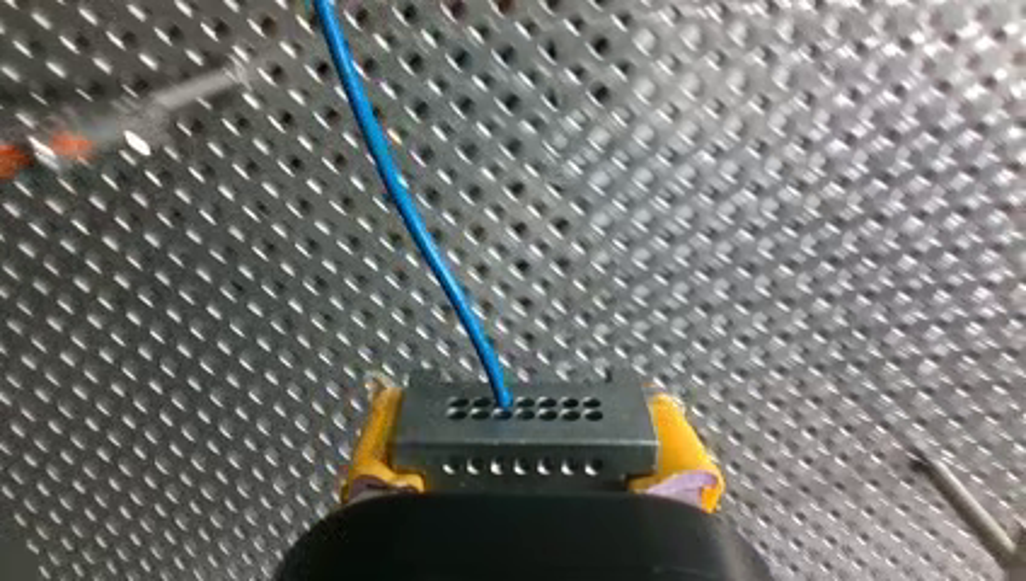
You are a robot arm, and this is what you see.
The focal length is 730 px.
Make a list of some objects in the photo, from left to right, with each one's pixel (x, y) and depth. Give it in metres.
orange screwdriver: [71, 139], 0.169 m
grey metal rod: [959, 497], 0.379 m

